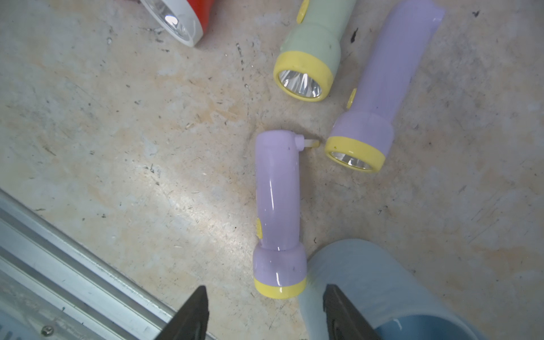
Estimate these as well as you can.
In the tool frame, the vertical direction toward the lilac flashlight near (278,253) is down.
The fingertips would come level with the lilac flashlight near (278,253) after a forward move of 4.5 cm.
